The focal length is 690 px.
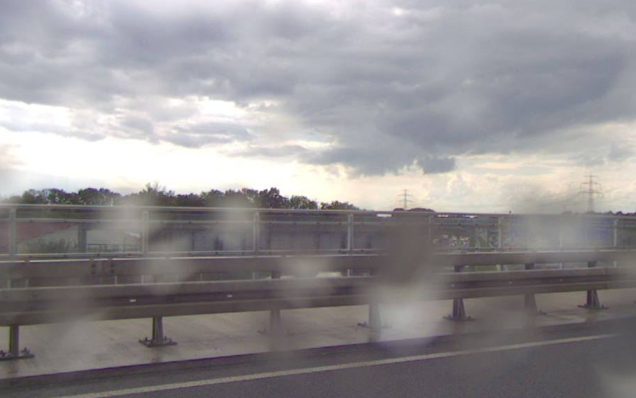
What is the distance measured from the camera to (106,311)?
20.4 ft

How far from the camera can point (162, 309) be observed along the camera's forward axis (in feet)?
21.5

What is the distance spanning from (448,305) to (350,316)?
1.46m

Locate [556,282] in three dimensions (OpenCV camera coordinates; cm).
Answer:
(325, 109, 949)

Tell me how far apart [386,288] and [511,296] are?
3428mm

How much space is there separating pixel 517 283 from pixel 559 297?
1762 mm

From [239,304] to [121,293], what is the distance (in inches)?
47.3

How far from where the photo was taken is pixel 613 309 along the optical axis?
31.9 feet

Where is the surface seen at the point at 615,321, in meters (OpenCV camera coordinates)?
(3.80, 1.51, 8.90)

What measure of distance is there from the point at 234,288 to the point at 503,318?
12.0ft

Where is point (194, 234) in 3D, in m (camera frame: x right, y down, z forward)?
(-8.72, 2.41, 48.45)

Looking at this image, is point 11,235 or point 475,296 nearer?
point 11,235

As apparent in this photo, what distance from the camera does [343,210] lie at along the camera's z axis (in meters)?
11.8

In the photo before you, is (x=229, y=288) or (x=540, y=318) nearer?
(x=229, y=288)

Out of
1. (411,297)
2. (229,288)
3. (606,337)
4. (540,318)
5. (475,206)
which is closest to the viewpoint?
(229,288)

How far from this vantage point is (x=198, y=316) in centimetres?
810

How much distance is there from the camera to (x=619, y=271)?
10301 mm

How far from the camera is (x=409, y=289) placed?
8.13 meters

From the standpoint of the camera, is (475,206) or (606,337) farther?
(475,206)

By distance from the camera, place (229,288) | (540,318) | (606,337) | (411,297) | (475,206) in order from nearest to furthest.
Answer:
(229,288), (606,337), (540,318), (411,297), (475,206)

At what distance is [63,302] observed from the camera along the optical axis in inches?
239

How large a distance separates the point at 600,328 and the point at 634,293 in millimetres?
3067

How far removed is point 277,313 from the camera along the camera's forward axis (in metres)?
8.22
